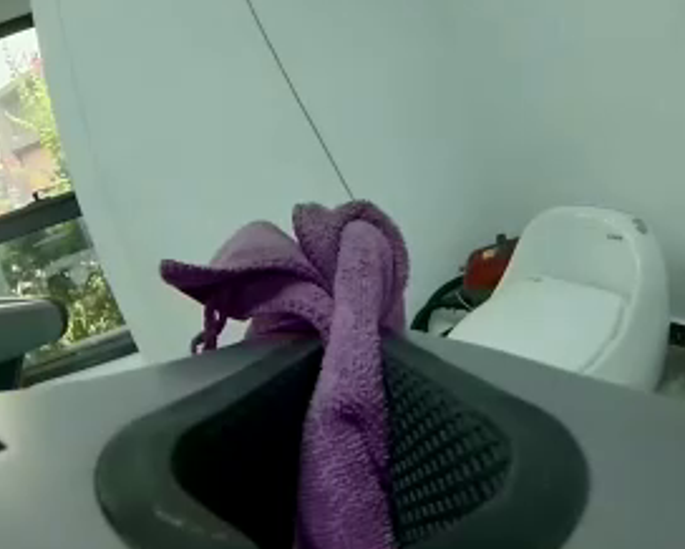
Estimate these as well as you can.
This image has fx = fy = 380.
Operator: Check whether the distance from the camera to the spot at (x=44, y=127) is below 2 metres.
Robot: Yep.
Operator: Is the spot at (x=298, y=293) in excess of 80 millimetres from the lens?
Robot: Yep.
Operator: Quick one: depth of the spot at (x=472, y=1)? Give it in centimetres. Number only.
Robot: 112.8
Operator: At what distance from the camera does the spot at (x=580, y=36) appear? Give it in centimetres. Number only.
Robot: 86.5
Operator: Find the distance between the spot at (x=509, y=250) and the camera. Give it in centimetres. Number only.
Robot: 131.4
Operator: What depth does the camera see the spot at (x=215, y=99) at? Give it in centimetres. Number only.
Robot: 113.2
